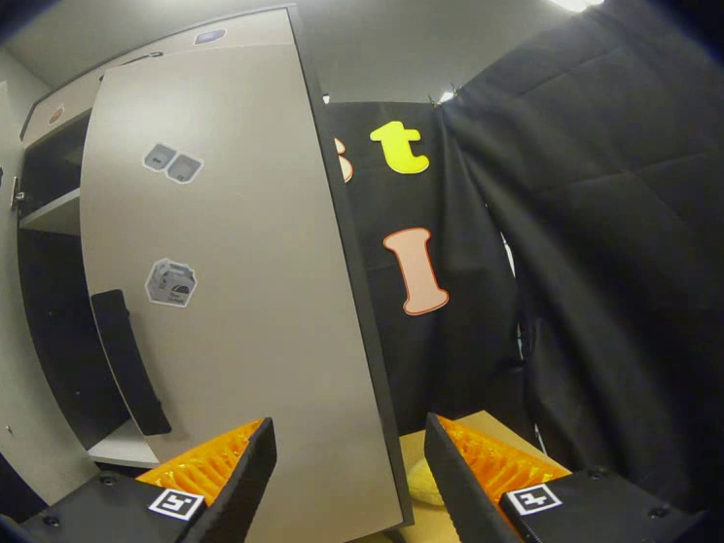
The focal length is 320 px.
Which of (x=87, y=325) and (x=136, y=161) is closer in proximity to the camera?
(x=136, y=161)

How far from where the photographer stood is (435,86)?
4.172 ft

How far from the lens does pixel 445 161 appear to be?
1155 millimetres

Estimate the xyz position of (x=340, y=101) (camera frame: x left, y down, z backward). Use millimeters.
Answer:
(89, -887, -1234)

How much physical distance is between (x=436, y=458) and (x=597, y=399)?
91.6cm

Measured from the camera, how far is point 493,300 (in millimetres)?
1026

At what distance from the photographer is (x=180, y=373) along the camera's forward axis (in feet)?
0.802

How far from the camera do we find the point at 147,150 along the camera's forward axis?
0.237m

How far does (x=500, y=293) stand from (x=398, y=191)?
547mm

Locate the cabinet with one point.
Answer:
(63, 116)

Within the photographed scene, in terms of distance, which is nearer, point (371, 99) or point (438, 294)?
point (438, 294)

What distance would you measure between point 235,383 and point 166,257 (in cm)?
15.1

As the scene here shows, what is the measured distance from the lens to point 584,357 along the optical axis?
2.332 ft

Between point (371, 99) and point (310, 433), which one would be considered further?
point (371, 99)

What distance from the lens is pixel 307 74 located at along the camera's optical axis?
0.990 feet

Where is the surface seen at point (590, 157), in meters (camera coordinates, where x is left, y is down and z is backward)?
(-0.597, -0.352, -0.603)

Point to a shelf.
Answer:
[54, 213]

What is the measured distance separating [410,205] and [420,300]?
378mm

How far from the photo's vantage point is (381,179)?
107.9 centimetres
